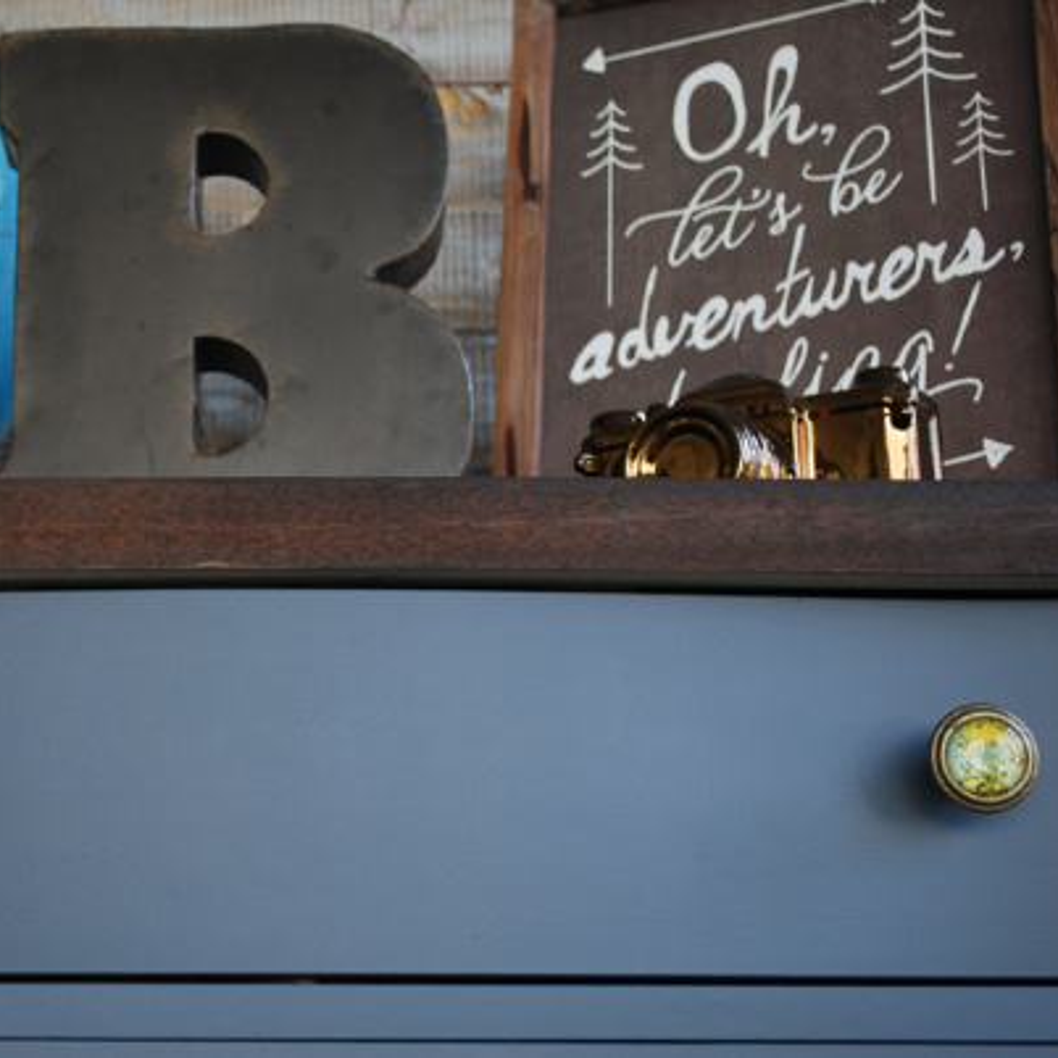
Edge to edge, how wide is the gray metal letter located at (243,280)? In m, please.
0.220

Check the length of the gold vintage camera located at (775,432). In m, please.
0.139

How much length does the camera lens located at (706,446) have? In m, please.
0.059

